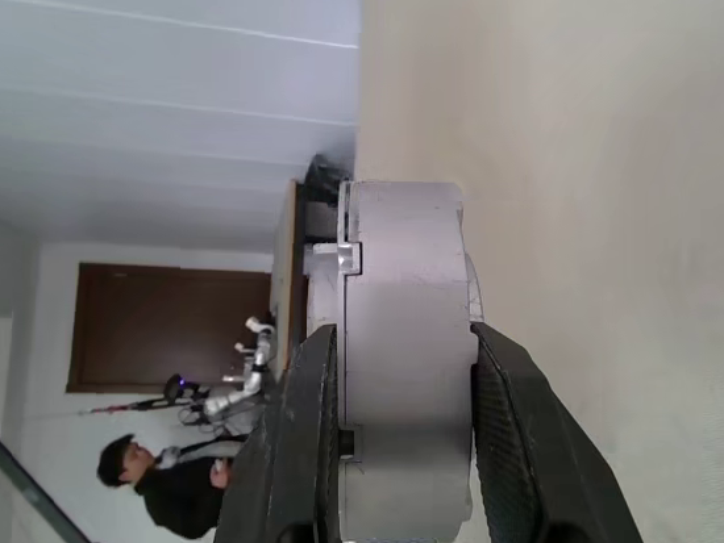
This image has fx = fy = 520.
Q: Which one is less deep in the scene, point [665, 245] or the housing at [406, 345]?
[A] the housing at [406, 345]
[B] point [665, 245]
A: A
Q: How far does point [295, 385] lie from the point of view of this shot?
[A] 12.1 in
[B] 1.5 in
[C] 6.0 in
[D] 3.0 in
A: D
Q: point [677, 207] further than 4 in from cam
[A] No
[B] Yes
A: B
Q: What is the true 3D distance from the housing at [406, 345] to point [333, 291]? Give it in inches.
A: 0.7 in
Q: Is point [244, 495] further back in the scene than point [333, 291]?
[A] No
[B] Yes
A: A
Q: Taking 6 in as the threshold, is point [517, 439] beyond it from the camera?
[A] No
[B] Yes
A: A
